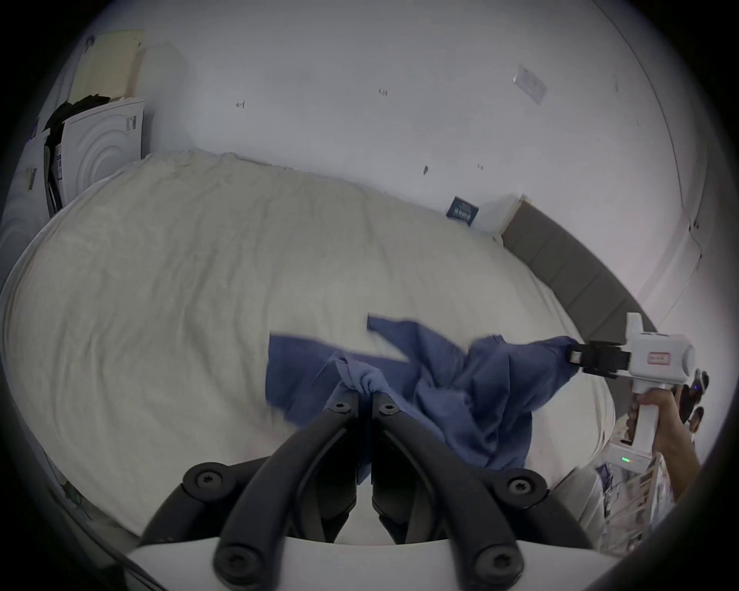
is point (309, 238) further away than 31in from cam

No

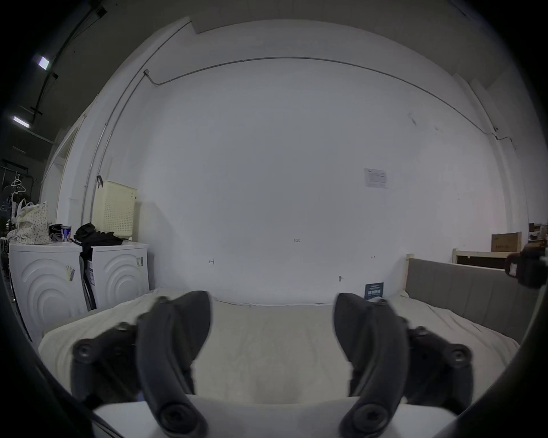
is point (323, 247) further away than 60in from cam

No

